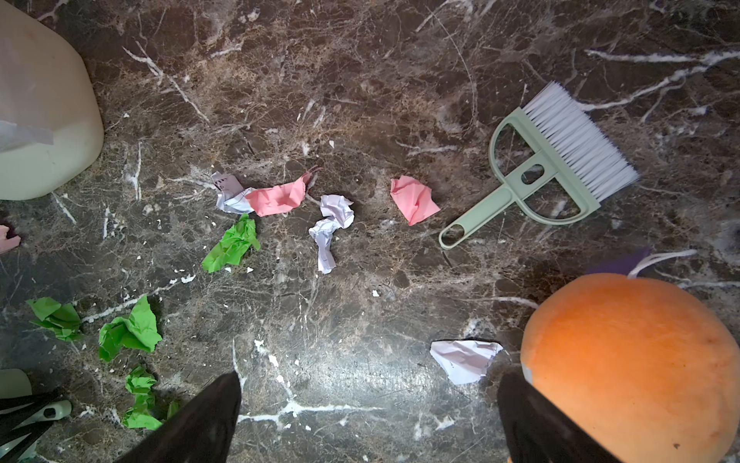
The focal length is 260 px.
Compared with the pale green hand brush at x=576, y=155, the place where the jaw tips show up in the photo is lower.
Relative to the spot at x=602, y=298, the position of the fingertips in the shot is lower.
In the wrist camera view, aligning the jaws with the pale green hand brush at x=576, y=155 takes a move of 189 mm right and 47 mm up.
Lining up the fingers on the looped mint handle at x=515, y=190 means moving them 140 mm right and 18 mm up.
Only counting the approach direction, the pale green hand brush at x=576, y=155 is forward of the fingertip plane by 174 mm.
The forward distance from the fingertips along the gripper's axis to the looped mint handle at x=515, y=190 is 171 mm.
